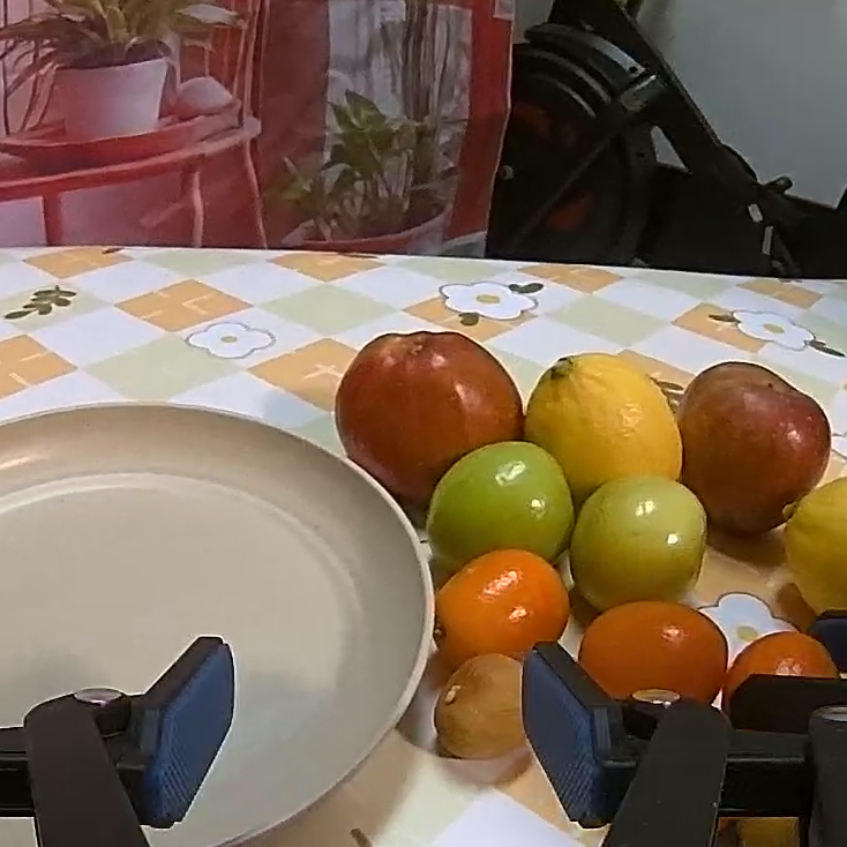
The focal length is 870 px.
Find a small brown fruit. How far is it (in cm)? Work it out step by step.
Location: (481, 709)
Edges: (475, 656), (481, 760)
Size in pixels = √((481 − 475)² + (760 − 656)²) = 104 px
Actual size ≈ 2.8 cm
Depth = focal length × actual size / size in pixels = 870 × 2.8 / 104 = 23.4 cm
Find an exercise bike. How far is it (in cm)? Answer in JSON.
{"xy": [691, 136], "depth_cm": 124.1}
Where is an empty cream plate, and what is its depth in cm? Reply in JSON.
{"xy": [45, 553], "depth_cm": 27.4}
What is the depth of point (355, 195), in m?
1.21
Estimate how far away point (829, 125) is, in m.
1.30
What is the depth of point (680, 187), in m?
1.30
